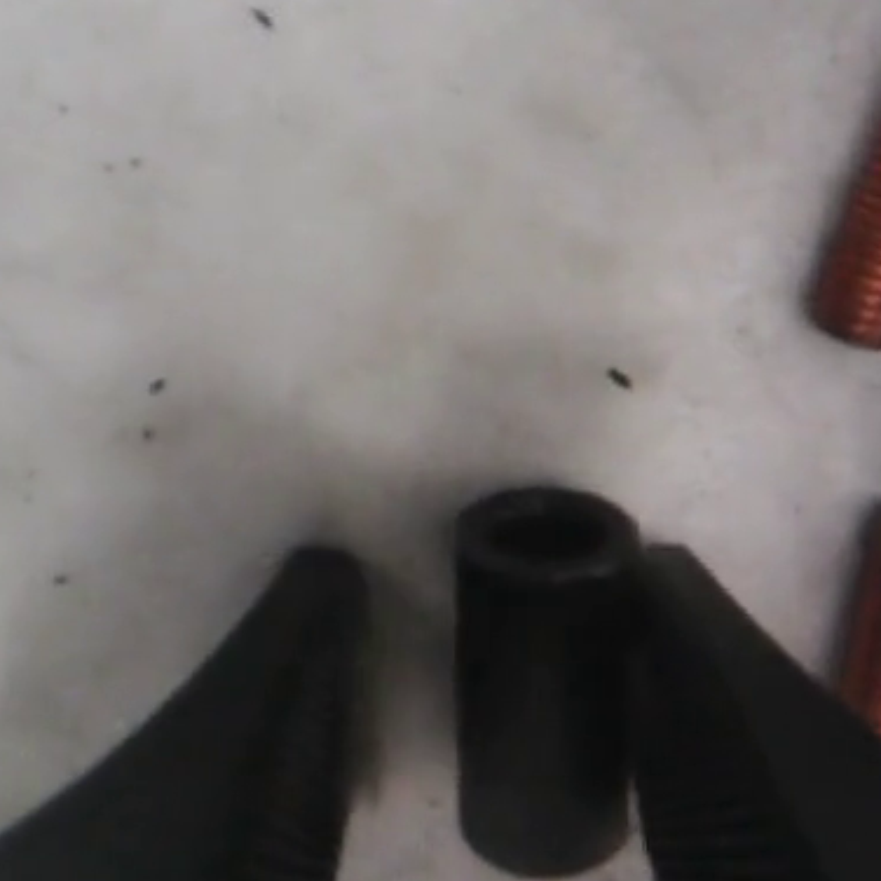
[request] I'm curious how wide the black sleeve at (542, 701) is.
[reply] 0.017 meters
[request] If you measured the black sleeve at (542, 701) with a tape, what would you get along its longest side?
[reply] 0.038 meters
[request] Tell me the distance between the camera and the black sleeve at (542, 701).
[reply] 0.106 meters
